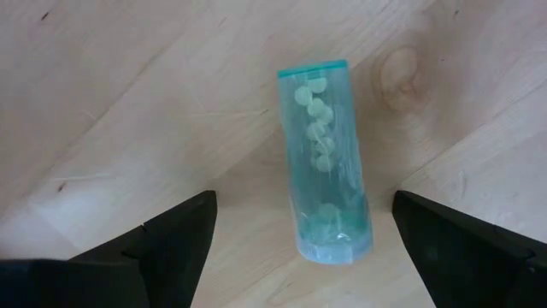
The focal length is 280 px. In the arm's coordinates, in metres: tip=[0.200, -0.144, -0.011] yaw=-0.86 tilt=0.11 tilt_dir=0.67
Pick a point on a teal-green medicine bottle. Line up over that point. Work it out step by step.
Teal-green medicine bottle: at (325, 162)
Spot straight below the gripper: (301, 204)
Offset right in the image ≈ 0.007 m
Offset up in the image ≈ 0.020 m
Image right, in the arm's axes = (cos(yaw), sin(yaw)) = (cos(-0.86), sin(-0.86)) = (0.652, -0.758)
Image up, in the arm's axes = (-sin(yaw), cos(yaw)) = (0.758, 0.652)
Move = offset right × image right + offset up × image up = 0.007 × (0.652, -0.758) + 0.020 × (0.758, 0.652) = (0.020, 0.008) m
Goal = tip + move = (0.200, -0.144) + (0.020, 0.008) = (0.220, -0.136) m
Length of the move = √(0.020² + 0.008²) = 0.022 m
Lined up before the move (within 0.02 m)? 0.022 ≥ 0.02, so no
